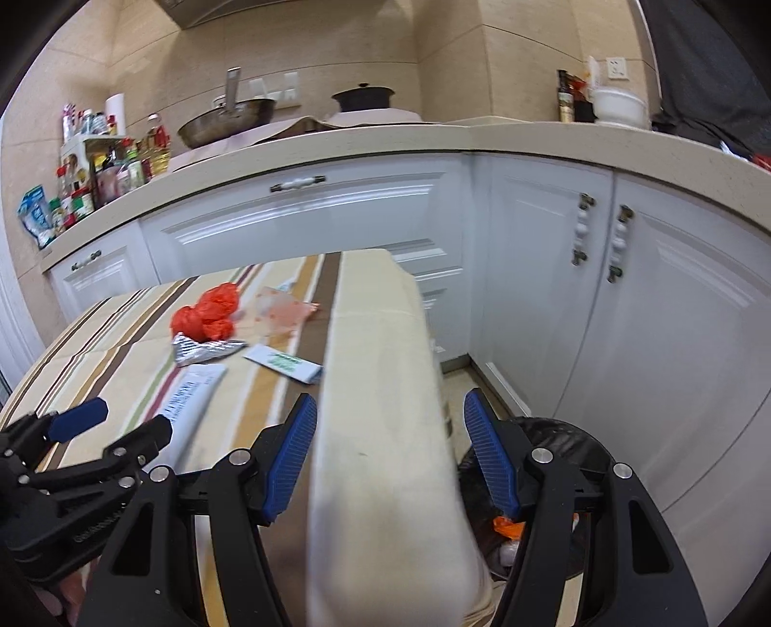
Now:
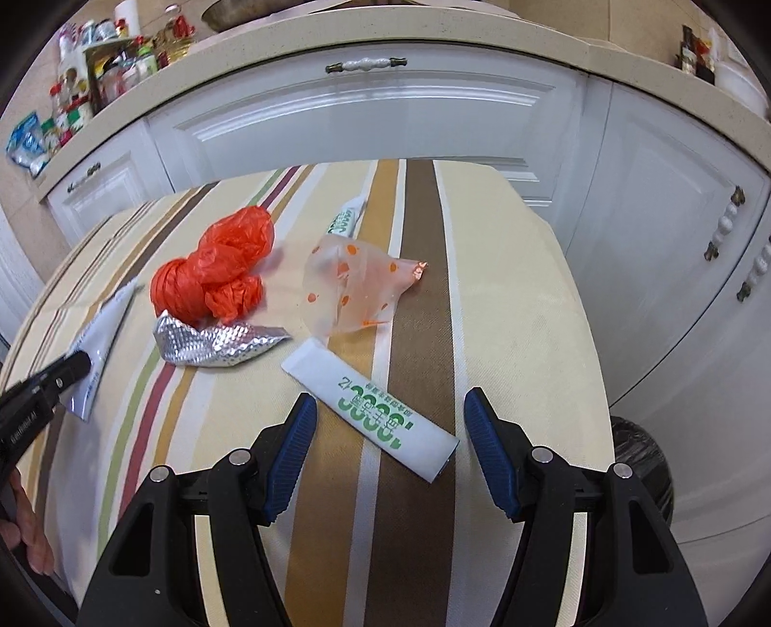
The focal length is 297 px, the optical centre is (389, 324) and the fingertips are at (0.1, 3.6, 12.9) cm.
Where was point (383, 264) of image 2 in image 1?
[297, 306]
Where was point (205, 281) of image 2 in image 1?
[203, 318]
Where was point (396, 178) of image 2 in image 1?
[315, 265]
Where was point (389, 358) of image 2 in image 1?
[296, 346]
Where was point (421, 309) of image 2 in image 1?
[315, 326]
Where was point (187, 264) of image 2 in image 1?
[193, 309]
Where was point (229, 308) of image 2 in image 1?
[216, 331]
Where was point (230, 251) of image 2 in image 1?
[216, 305]
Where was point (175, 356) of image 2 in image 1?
[184, 357]
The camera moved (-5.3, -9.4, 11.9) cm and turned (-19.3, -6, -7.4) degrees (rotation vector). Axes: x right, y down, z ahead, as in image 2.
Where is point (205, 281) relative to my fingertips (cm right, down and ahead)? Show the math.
In image 1: (203, 318)
Lens distortion: large, but it mostly cancels out here
With the camera's turn undone = (203, 318) rotated by (19.3, 6, 7.4) degrees = (240, 194)
Shift in y = 194 − 281 = -87 px
Pixels from centre = 194 − 324 = -130 px
Depth = (focal length × move down − pixels from centre × move ahead) ÷ shift = (297 × (-9.4) − (-130) × 11.9) ÷ (-87) = (-2791.8 − (-1547)) ÷ (-87) = -1244.8 ÷ (-87) = 14.3 cm
Right of the camera ≈ -10.4 cm
Down from the camera ≈ -2.4 cm
From the fingertips = (right, down, depth) − fingertips = (-10.4, -2.4, 14.3) − (0.1, 3.6, 12.9) = (-10.5, -6.0, 1.4) cm
Between the fingers? no
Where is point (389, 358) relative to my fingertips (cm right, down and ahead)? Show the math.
In image 1: (296, 346)
Lens distortion: small
With the camera's turn undone = (296, 346) rotated by (19.3, 6, 7.4) degrees = (331, 234)
Shift in y = 234 − 358 = -124 px
Pixels from centre = 234 − 324 = -90 px
Depth = (focal length × move down − pixels from centre × move ahead) ÷ shift = (297 × (-9.4) − (-90) × 11.9) ÷ (-124) = (-2791.8 − (-1071)) ÷ (-124) = -1720.8 ÷ (-124) = 13.9 cm
Right of the camera = (x − centre x) × depth ÷ focal length = (389 − 389) × 13.9 ÷ 297 = 0.0 cm
Down from the camera = (y − centre y) × depth ÷ focal length = (358 − 324) × 13.9 ÷ 297 = 1.6 cm
From the fingertips = (right, down, depth) − fingertips = (0.0, 1.6, 13.9) − (0.1, 3.6, 12.9) = (-0.1, -2.0, 1.0) cm
Between the fingers? maybe
